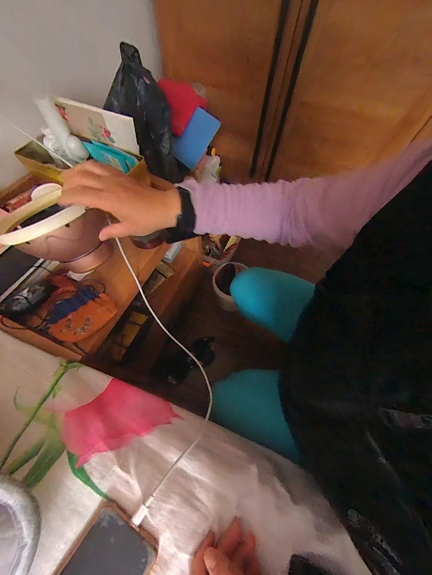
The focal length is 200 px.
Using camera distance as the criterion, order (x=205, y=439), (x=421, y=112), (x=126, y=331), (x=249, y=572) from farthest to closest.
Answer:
(x=421, y=112), (x=126, y=331), (x=205, y=439), (x=249, y=572)

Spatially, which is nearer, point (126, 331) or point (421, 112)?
point (126, 331)

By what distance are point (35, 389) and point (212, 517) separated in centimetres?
28.0

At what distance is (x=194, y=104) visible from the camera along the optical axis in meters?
0.668

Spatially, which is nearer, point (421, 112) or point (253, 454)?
point (253, 454)

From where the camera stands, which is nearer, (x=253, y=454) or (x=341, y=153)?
(x=253, y=454)

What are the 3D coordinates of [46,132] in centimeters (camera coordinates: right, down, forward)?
(-40.3, -37.0, 47.5)

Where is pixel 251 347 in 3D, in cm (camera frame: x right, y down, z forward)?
(14.3, 24.0, 79.2)

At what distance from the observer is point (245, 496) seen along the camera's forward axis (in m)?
0.257

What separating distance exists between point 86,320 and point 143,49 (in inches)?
40.22

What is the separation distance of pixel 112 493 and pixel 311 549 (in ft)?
0.794

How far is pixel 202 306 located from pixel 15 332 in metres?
0.602

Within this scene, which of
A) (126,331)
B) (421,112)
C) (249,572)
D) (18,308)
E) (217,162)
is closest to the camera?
(249,572)

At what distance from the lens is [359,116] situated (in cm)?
66.7

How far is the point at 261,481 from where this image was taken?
0.274m

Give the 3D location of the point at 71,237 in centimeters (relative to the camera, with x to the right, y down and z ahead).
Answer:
(-21.8, -7.5, 30.0)

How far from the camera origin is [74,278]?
0.394m

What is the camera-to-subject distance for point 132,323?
0.486 m

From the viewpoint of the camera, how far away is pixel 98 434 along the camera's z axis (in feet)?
0.846

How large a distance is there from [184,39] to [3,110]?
2.268ft

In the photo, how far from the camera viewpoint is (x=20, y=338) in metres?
0.316

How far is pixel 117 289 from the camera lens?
15.37 inches

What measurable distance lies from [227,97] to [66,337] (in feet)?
3.315
